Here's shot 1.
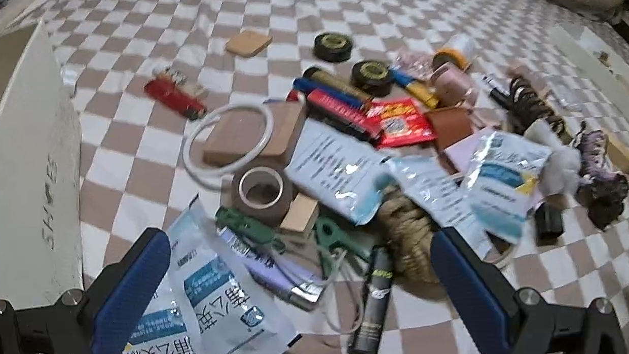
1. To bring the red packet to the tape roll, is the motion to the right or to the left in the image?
left
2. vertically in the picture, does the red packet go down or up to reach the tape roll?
down
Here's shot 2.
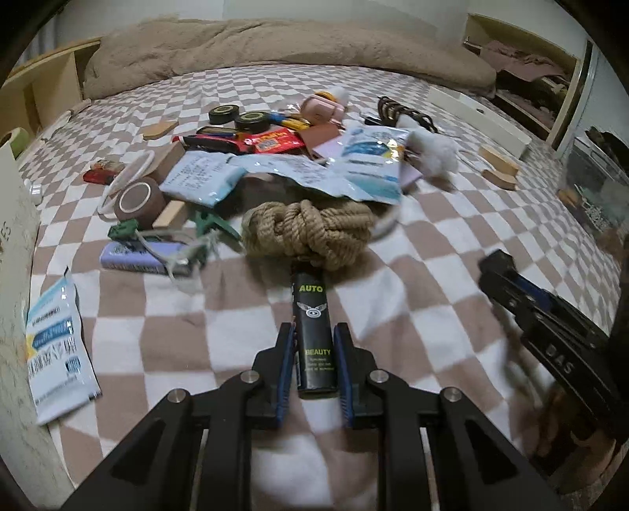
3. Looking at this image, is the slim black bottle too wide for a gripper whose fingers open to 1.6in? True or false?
false
